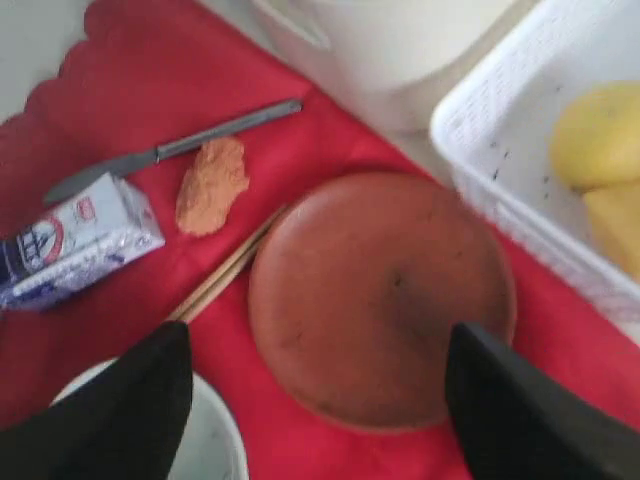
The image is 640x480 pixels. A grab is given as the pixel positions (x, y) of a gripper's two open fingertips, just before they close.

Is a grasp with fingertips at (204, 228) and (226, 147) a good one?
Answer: No

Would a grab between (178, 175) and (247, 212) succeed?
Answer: Yes

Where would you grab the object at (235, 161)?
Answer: [[183, 171], [250, 203]]

